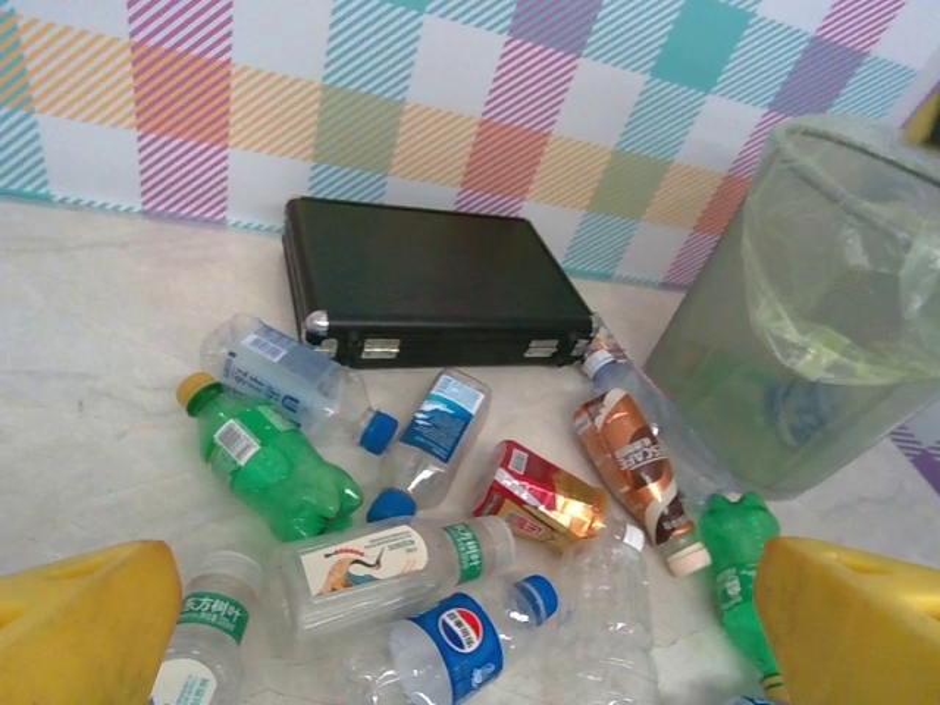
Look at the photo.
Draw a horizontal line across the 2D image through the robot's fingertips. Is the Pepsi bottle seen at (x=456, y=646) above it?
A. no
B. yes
A
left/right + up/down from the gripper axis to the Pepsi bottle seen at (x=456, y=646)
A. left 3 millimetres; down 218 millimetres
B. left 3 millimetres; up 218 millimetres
A
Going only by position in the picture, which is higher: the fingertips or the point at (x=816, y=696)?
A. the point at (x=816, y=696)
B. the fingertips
B
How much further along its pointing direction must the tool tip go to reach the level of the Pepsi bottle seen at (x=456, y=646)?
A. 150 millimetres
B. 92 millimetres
A
